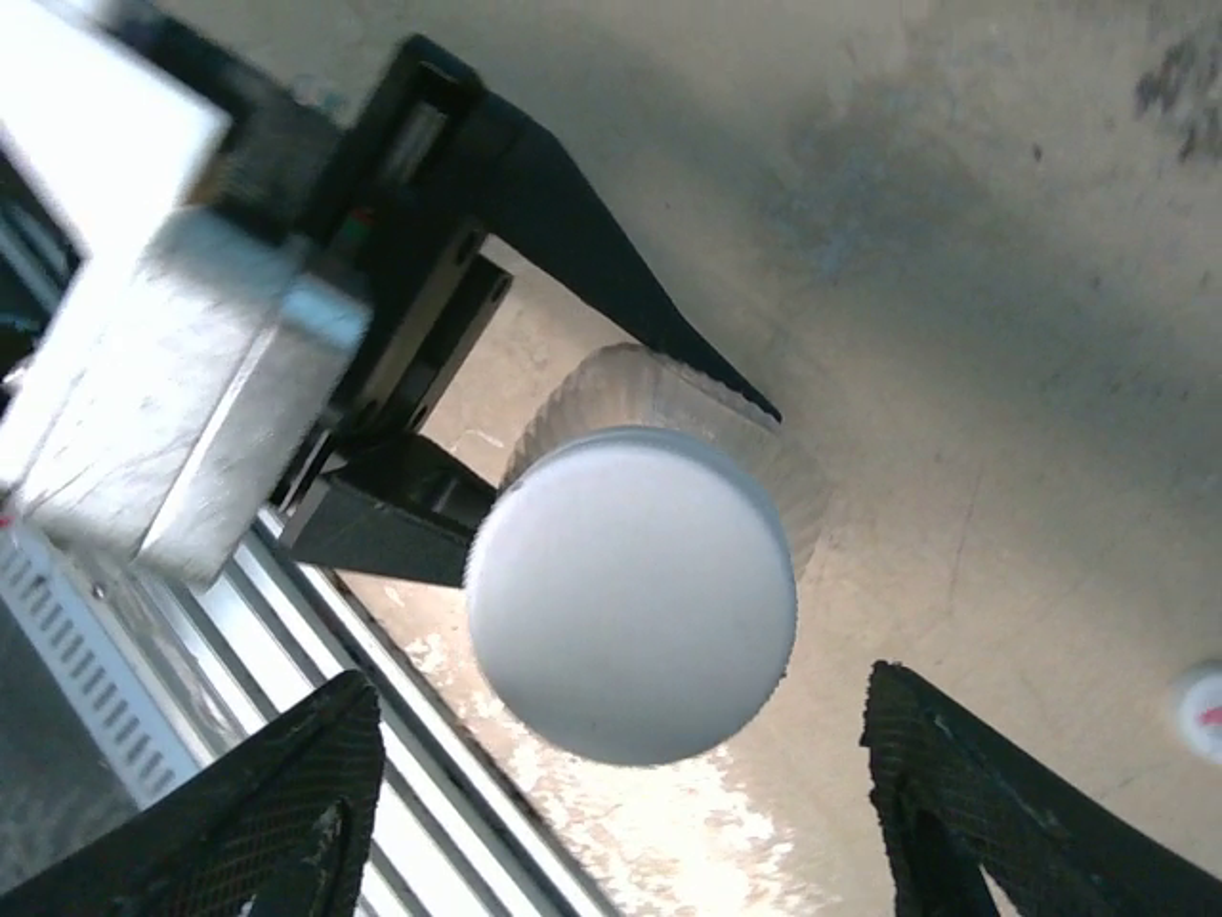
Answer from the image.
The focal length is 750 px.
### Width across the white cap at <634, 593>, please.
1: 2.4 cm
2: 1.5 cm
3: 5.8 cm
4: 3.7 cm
4

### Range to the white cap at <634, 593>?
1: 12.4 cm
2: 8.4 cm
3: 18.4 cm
2

